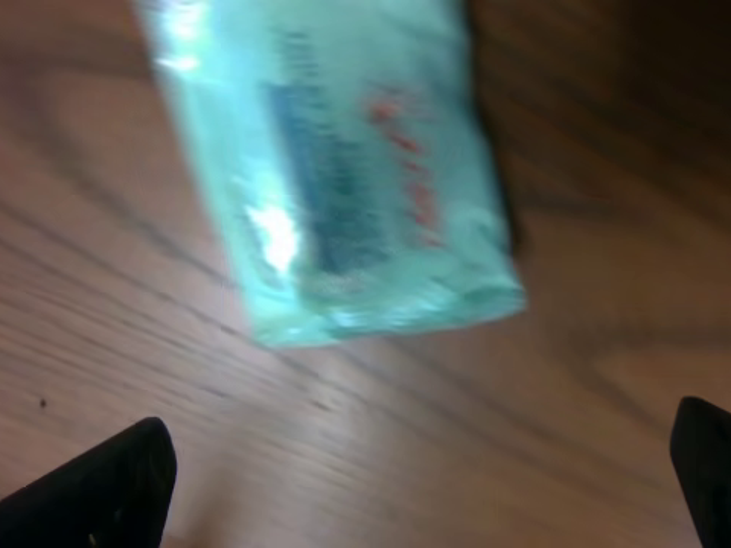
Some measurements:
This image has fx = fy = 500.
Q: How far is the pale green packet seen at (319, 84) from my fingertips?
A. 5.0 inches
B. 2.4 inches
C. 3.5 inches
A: C.
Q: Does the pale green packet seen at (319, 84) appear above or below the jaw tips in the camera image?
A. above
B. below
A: A.
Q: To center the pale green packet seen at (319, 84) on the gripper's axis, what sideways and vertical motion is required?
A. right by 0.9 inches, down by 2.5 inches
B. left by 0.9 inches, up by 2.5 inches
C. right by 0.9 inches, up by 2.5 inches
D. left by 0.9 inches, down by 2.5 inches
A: B.
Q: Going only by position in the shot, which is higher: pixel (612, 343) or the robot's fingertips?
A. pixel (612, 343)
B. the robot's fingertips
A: A.
